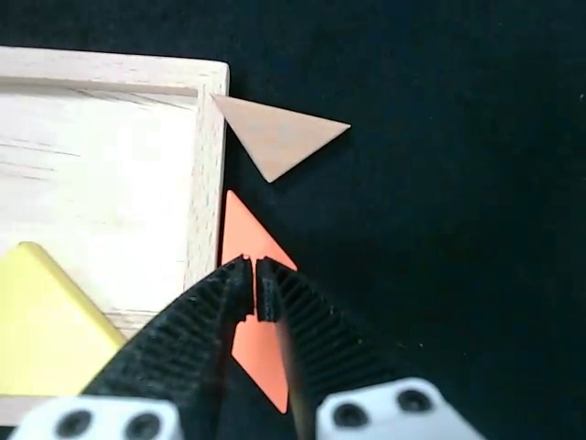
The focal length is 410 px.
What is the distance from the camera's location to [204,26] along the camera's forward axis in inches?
5.92

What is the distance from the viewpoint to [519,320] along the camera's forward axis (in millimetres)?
153

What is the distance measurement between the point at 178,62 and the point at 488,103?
0.376ft

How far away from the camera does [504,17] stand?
157 millimetres

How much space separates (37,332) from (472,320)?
0.15 metres

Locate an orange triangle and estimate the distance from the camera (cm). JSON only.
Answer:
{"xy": [249, 235], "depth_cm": 14.8}

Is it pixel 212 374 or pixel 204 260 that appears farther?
pixel 204 260

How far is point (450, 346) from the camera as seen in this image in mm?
151

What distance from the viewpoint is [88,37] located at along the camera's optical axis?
0.15m

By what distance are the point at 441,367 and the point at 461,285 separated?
0.03m

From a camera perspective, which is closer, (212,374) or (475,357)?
(212,374)

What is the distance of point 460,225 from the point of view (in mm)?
153

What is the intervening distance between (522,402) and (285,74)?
148 millimetres

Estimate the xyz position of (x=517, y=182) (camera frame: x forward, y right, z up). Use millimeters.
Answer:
(155, 81, 14)

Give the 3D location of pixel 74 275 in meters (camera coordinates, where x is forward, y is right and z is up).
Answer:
(0.142, -0.078, -0.019)

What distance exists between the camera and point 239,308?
119mm

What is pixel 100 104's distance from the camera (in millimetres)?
145

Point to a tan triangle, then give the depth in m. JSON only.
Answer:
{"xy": [275, 132], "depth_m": 0.148}
